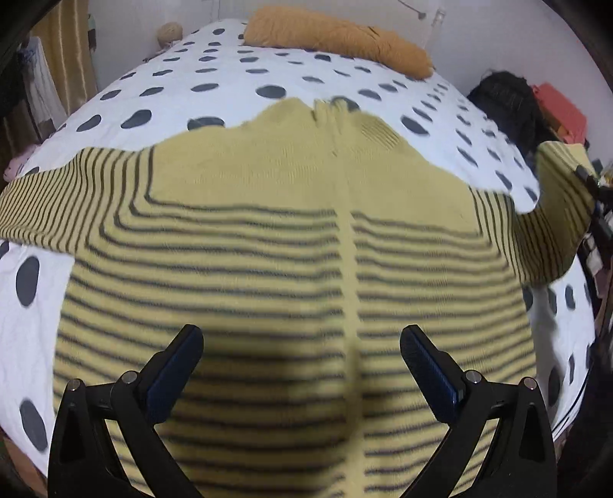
[INFO] the dotted bed seen at [238, 77] observed depth: 41.4 cm
[INFO] point [271, 215]/point [157, 409] farther from lens: point [271, 215]
[INFO] deeper object, point [252, 362] vs point [135, 93]: point [135, 93]
